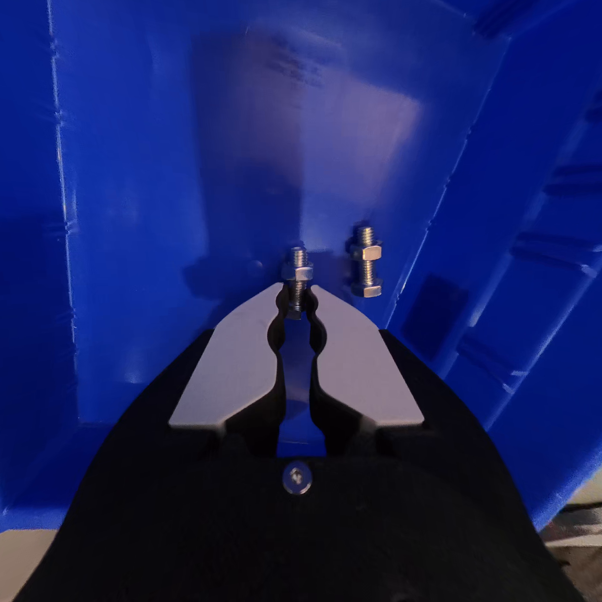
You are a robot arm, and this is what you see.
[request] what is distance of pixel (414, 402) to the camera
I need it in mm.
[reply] 69 millimeters
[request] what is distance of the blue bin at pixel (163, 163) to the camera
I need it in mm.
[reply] 118 millimeters
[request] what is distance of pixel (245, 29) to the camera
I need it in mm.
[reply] 103 millimeters
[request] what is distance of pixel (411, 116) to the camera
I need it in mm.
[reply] 122 millimeters
